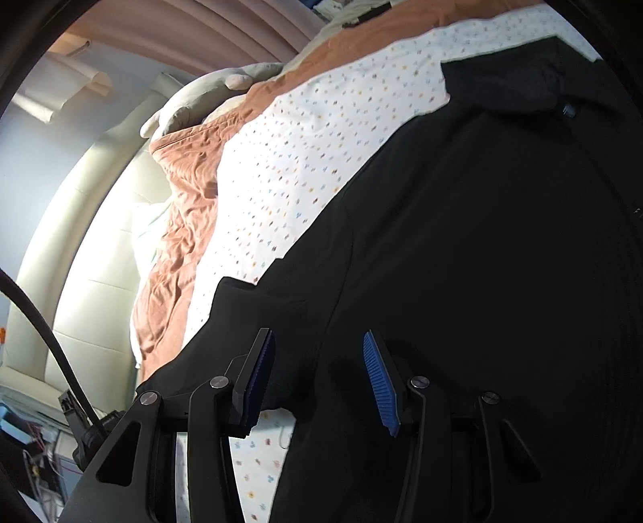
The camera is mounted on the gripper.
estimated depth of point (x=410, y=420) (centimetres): 6
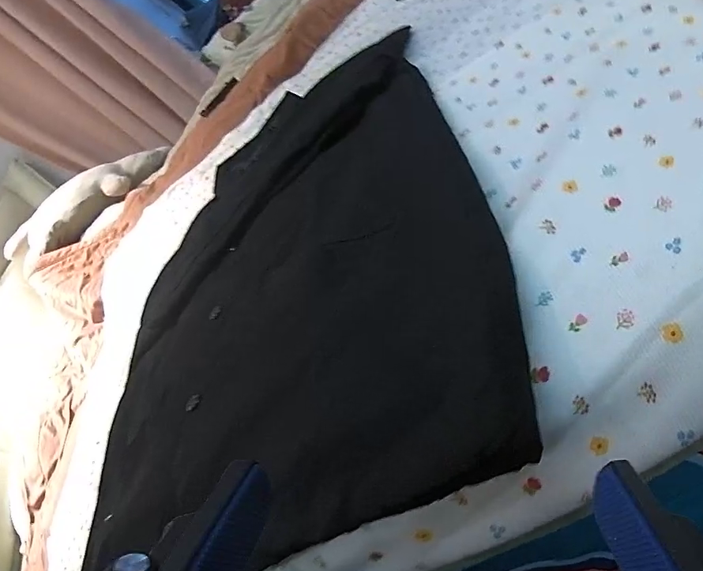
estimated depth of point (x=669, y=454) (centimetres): 15
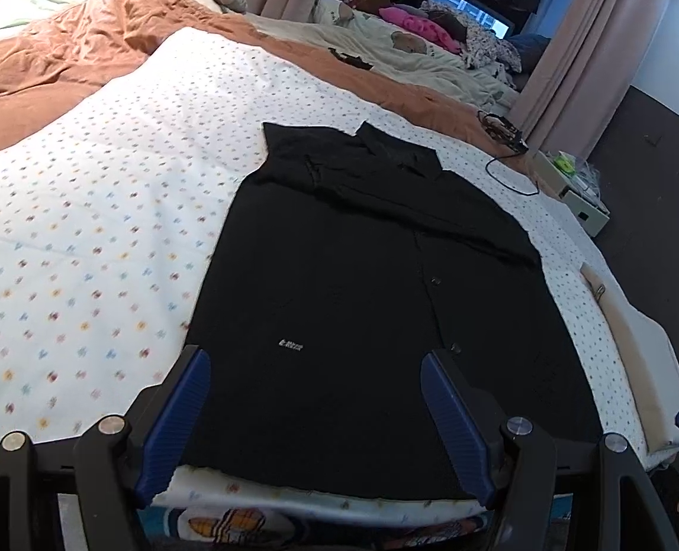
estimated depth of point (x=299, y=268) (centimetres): 35
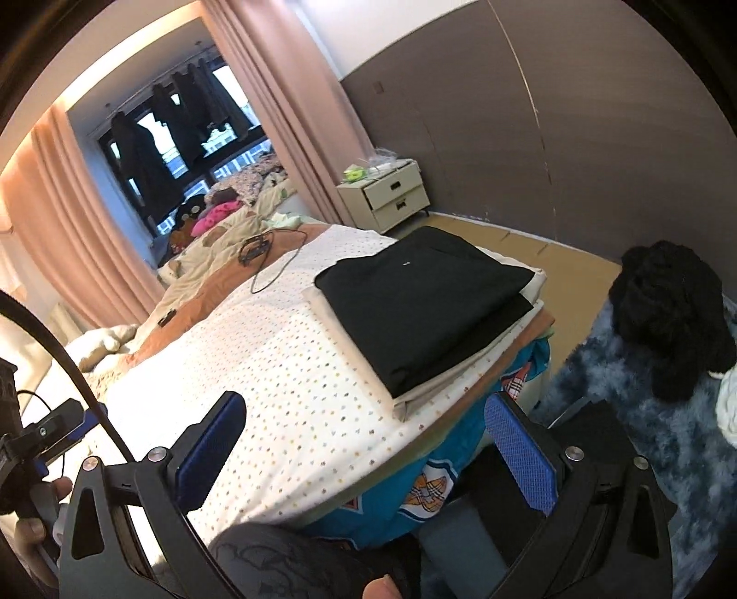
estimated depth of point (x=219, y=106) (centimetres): 152
